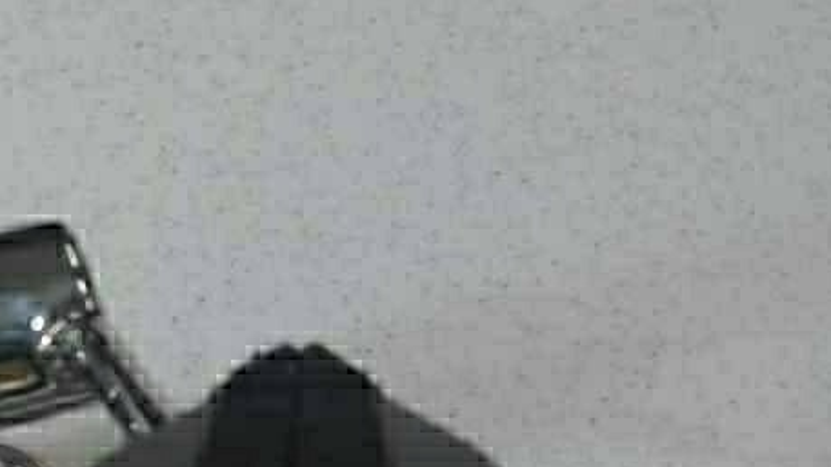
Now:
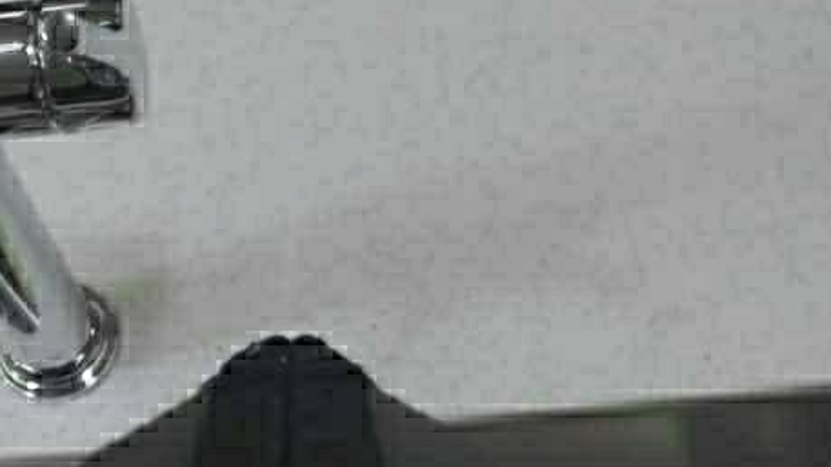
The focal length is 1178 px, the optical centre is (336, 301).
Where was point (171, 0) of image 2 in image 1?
[128, 58]
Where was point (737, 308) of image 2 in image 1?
out of view
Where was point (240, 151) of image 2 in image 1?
[218, 267]
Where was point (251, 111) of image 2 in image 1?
[231, 213]
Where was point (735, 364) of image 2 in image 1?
out of view
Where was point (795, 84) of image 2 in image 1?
out of view
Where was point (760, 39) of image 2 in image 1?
out of view
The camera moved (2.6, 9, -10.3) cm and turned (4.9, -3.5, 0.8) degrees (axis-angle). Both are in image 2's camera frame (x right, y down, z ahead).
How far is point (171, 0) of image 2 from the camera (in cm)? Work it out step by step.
In image 1: (128, 58)
Lens distortion: small
Without the rotation = (128, 58) rotated by (-4.9, 3.5, -0.8) degrees = (201, 166)
Disparity in y = 166 - 0 = 166 px
Pixels from centre = 166 - 301 = -135 px
Depth = (focal length × move down - pixels from centre × move ahead) / disparity = (1178 × 9 - (-135) × (-10.3)) / 166 = (10602 - 1390.5) / 166 = 9211.5 / 166 = 55.5 cm
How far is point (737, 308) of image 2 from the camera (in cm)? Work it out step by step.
In image 1: out of view, so can't triangulate
Depth ≈ 46.7 cm
